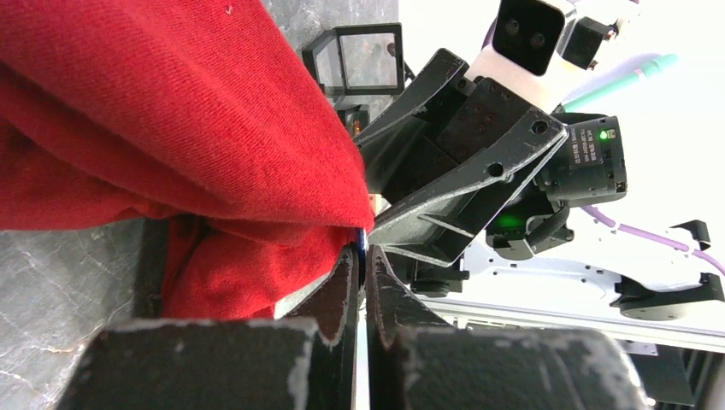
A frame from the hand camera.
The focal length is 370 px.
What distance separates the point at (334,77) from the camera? about 388 millimeters
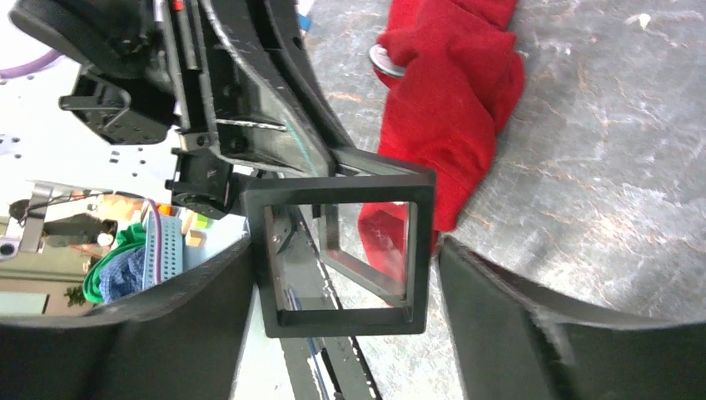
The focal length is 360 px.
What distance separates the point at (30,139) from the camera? about 379 millimeters
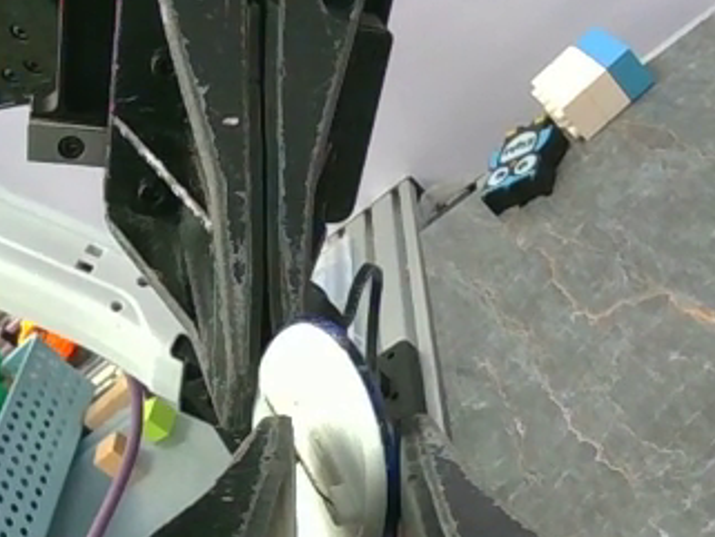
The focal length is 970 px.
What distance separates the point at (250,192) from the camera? about 173 millimeters
